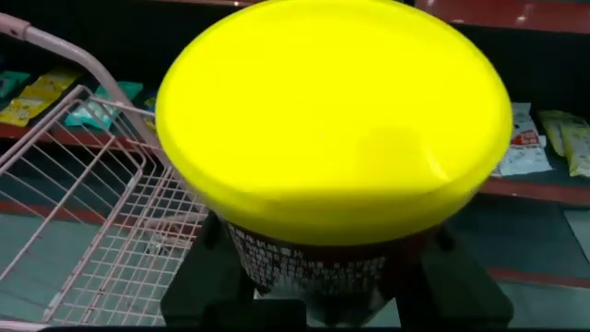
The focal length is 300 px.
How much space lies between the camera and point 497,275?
1023mm

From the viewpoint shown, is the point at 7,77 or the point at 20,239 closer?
the point at 7,77

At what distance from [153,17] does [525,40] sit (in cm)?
98.7

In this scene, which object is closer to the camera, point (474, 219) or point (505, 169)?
point (505, 169)

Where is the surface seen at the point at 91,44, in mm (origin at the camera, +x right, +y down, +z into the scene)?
(-617, -377, 898)

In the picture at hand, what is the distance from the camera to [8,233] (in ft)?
4.017

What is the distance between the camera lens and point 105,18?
2.729ft

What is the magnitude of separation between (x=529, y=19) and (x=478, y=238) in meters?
0.855

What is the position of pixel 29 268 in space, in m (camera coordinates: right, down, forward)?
(-0.959, 0.360, 1.070)

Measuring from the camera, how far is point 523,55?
79.7 cm

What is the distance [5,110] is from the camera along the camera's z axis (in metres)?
0.835

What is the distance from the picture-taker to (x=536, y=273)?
1.016 meters

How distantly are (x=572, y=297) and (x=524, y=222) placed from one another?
0.940 ft

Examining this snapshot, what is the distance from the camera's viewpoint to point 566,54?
2.582 ft

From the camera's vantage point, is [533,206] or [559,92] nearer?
[559,92]

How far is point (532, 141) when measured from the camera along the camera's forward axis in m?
0.781

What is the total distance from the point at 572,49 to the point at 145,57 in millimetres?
1189
